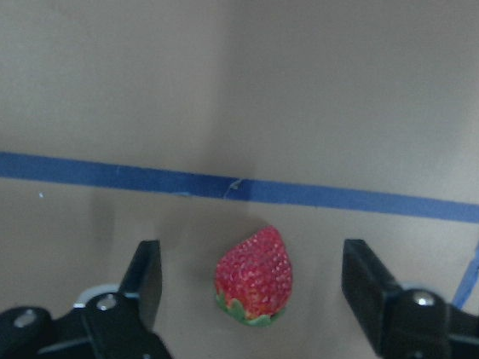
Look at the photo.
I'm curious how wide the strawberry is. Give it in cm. Around 3.2 centimetres
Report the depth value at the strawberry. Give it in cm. Around 15.0 centimetres
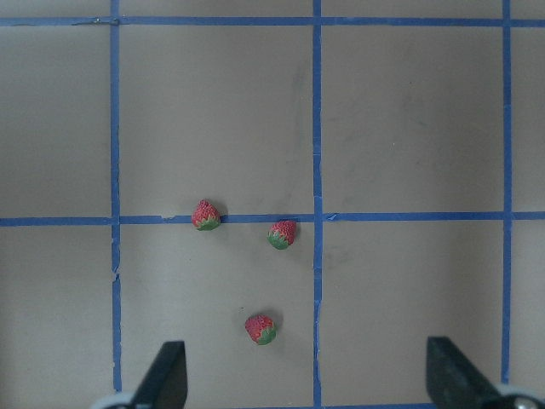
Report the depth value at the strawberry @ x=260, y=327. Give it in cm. Around 45.7 centimetres
